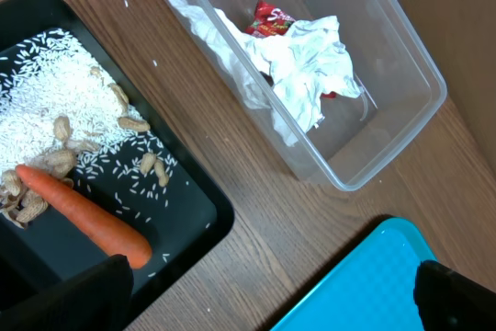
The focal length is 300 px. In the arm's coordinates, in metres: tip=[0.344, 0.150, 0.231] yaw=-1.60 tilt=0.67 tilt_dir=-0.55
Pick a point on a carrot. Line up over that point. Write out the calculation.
Carrot: pixel (115, 237)
Going straight down, the gripper lands at: (189, 221)
Error right in the picture ≈ -0.067 m
Error up in the picture ≈ -0.012 m
Picture right, in the arm's axes = (cos(yaw), sin(yaw)) = (cos(-1.60), sin(-1.60)) = (-0.029, -1.000)
Picture up, in the arm's axes = (-sin(yaw), cos(yaw)) = (1.000, -0.029)
Move = error right × picture right + error up × picture up = -0.067 × (-0.029, -1.000) + (-0.012) × (1.000, -0.029) = (-0.010, 0.067) m
New position = tip + move = (0.344, 0.150) + (-0.010, 0.067) = (0.334, 0.217) m
Distance to move = √((-0.010)² + 0.067²) = 0.068 m
Lined up before moving (within 0.02 m)? 0.068 ≥ 0.02, so no
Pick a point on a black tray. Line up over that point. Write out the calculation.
Black tray: pixel (31, 257)
Going straight down, the gripper lands at: (189, 221)
Error right in the picture ≈ -0.135 m
Error up in the picture ≈ -0.031 m
Picture right, in the arm's axes = (cos(yaw), sin(yaw)) = (cos(-1.60), sin(-1.60)) = (-0.029, -1.000)
Picture up, in the arm's axes = (-sin(yaw), cos(yaw)) = (1.000, -0.029)
Move = error right × picture right + error up × picture up = -0.135 × (-0.029, -1.000) + (-0.031) × (1.000, -0.029) = (-0.027, 0.136) m
New position = tip + move = (0.344, 0.150) + (-0.027, 0.136) = (0.317, 0.286) m
Distance to move = √((-0.027)² + 0.136²) = 0.139 m
Lined up before moving (within 0.02 m)? 0.139 ≥ 0.02, so no
